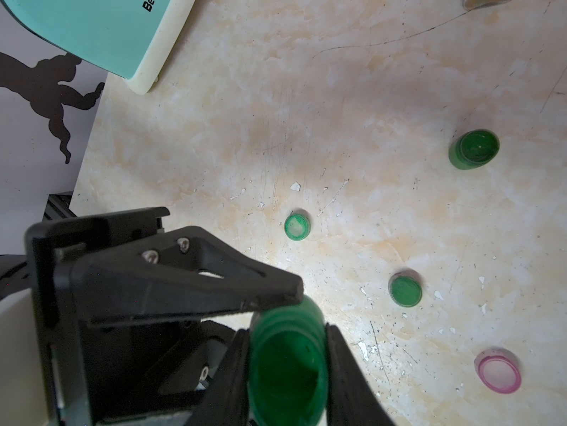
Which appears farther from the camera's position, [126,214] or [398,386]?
[398,386]

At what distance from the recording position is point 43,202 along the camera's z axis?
530mm

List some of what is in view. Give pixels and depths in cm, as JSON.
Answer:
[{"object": "small green cap", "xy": [296, 227], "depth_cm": 31.0}]

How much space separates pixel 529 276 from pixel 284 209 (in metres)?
0.263

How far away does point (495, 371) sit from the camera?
0.796 ft

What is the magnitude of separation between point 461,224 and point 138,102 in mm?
521

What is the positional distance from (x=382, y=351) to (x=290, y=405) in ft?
0.839

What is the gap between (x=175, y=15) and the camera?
340mm

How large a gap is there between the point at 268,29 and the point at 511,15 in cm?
27.3

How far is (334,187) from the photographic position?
0.985 feet

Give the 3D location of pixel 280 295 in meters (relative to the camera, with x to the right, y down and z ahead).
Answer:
(-0.001, 0.028, 0.088)

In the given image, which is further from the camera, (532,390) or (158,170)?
(158,170)

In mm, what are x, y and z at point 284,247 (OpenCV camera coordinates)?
(1, 43, 328)

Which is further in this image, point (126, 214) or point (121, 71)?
point (121, 71)

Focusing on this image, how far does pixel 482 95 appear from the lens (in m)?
0.242

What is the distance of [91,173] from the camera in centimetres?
47.6

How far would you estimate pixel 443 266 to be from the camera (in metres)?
0.259

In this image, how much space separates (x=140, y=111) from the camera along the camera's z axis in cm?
42.3
